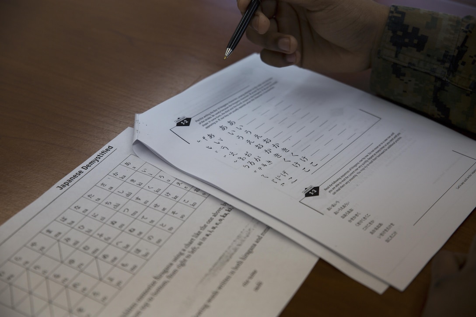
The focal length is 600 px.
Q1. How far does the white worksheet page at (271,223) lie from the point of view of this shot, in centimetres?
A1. The white worksheet page at (271,223) sits about 53.1 centimetres away.

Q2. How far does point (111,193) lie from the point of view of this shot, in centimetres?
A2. Point (111,193) sits about 55.9 centimetres away.

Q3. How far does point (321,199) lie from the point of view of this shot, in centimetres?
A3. Point (321,199) sits about 55.3 centimetres away.

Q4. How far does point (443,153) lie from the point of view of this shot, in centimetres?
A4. Point (443,153) sits about 61.1 centimetres away.

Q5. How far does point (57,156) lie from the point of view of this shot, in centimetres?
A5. Point (57,156) sits about 59.7 centimetres away.

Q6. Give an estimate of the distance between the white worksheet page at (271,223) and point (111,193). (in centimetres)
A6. About 15.3 centimetres.

